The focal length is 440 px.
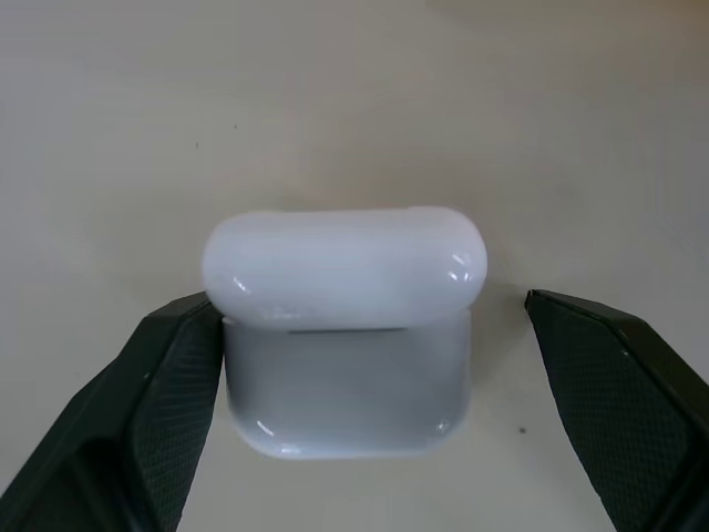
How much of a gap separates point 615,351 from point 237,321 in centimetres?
6.4

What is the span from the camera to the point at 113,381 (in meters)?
0.06

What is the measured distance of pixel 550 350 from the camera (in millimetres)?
92

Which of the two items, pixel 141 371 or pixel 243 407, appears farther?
pixel 243 407

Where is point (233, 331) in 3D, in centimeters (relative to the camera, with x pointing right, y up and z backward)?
(-2.2, -1.2, -8.2)

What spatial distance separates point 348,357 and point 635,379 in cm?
4.6

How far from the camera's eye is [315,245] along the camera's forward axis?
0.07m

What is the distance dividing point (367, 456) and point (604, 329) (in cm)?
4.9

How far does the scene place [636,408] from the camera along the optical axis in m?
0.07

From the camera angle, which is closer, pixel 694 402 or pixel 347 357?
pixel 694 402

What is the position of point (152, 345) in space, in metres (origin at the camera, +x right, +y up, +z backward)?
(-0.030, -0.012, -0.066)

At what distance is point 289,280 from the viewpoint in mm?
76

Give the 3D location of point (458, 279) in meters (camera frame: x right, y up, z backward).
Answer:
(0.018, -0.002, -0.075)

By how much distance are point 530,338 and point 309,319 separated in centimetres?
5.4

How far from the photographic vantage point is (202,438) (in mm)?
79

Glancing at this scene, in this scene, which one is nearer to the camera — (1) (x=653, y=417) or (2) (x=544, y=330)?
(1) (x=653, y=417)

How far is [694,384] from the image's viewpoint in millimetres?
61

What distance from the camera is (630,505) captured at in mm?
66

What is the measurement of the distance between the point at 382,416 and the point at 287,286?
0.03 meters

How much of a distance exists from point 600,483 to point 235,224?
0.08m

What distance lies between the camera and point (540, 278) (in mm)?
101
